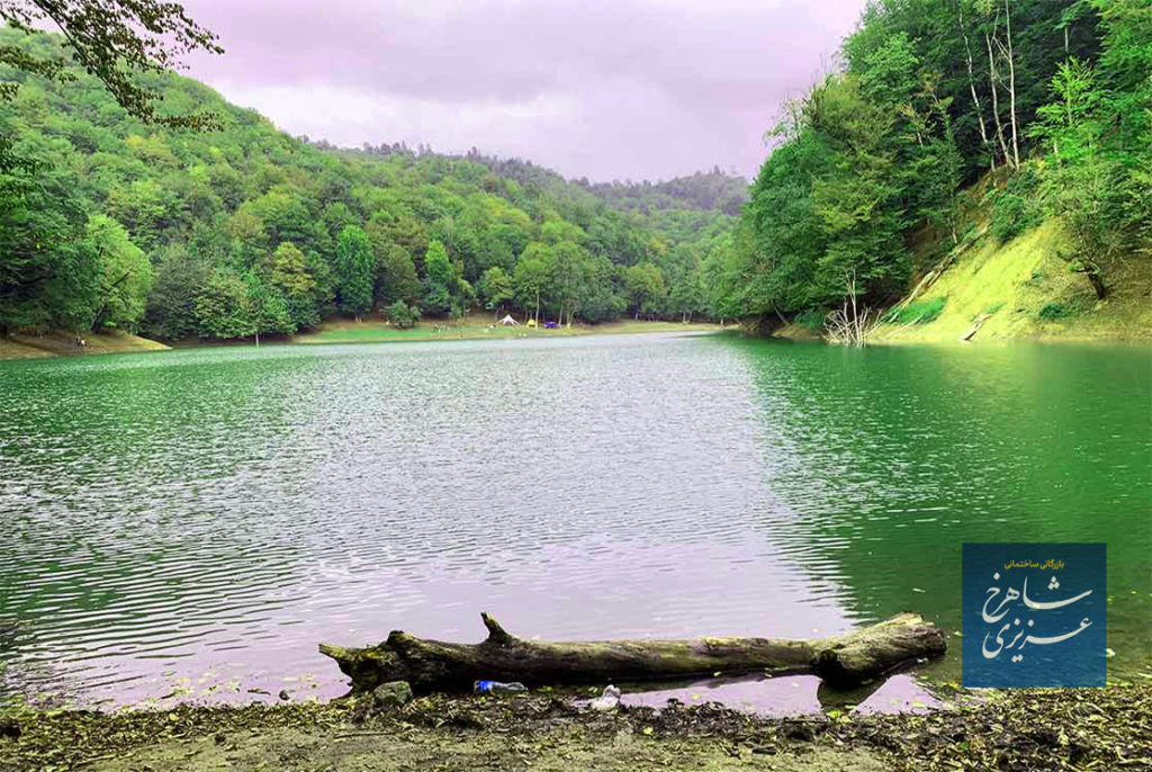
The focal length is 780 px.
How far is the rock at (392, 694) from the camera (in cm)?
623.4
